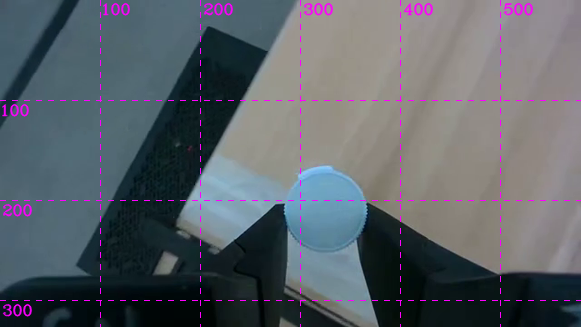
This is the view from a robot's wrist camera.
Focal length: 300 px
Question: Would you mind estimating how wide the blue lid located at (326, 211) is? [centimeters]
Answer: 2.5 cm

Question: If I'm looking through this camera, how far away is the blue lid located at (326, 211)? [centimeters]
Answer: 9.1 cm

